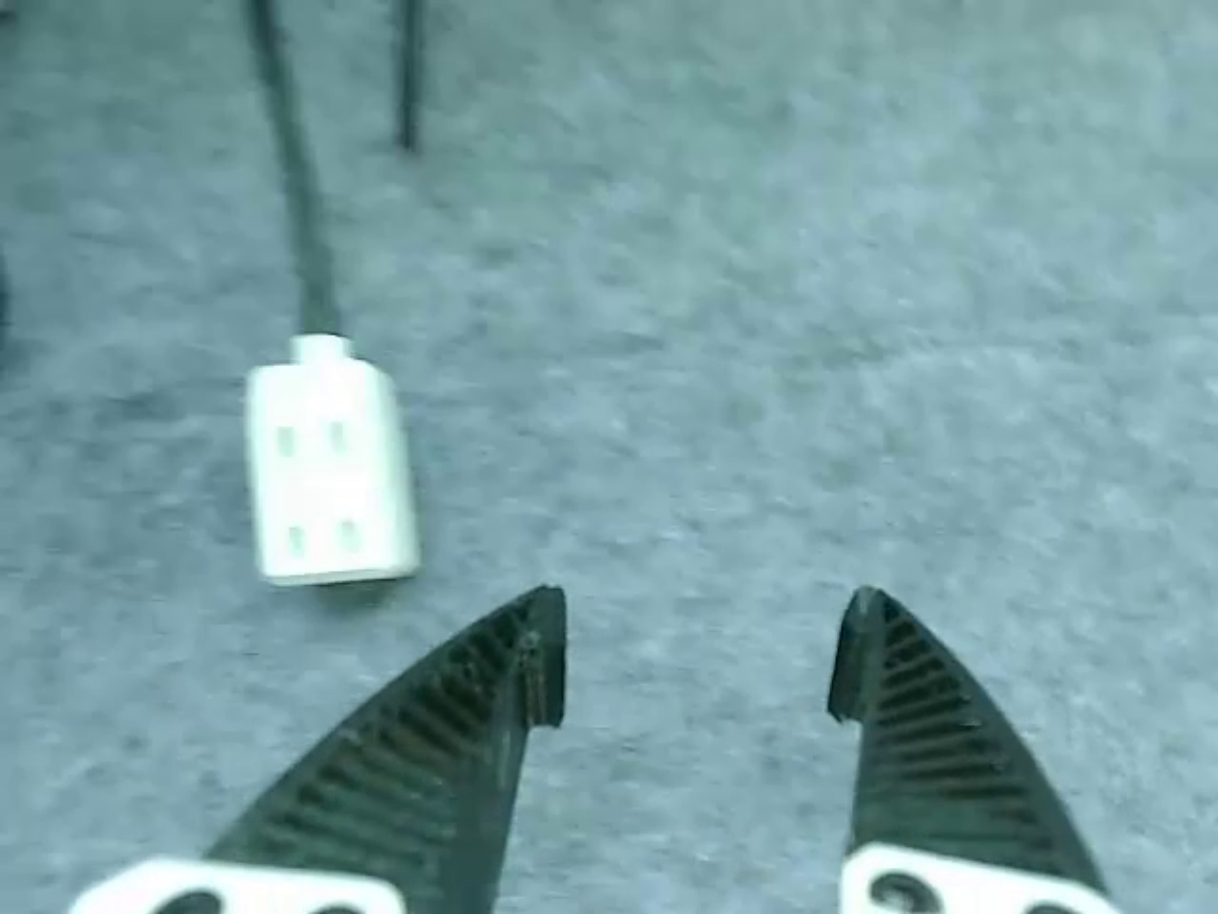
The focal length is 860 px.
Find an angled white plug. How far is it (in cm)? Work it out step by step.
Position in the image: (332, 490)
Opposite edges: (315, 336), (341, 580)
Apparent span = sqrt((341 - 315)**2 + (580 - 336)**2) = 245 px
True span ~ 5.9 cm
Distance from the camera = focal length * true span / apparent span = 860 * 5.9 / 245 = 20.7 cm
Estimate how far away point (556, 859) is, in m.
0.207
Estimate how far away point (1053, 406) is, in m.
0.204
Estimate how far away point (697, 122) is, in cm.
20.5
